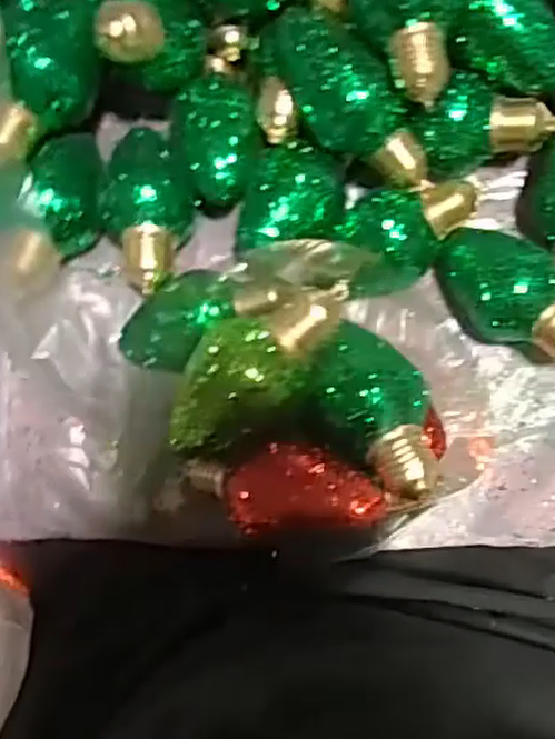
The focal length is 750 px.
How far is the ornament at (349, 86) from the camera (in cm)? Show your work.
Endpoints: (310, 9), (397, 185)
True span ≈ 9.9 cm
Apparent span = √((397 − 310)² + (185 − 9)²) = 196 px
Depth = focal length × true span / apparent span = 750 × 9.9 / 196 = 37.9 cm
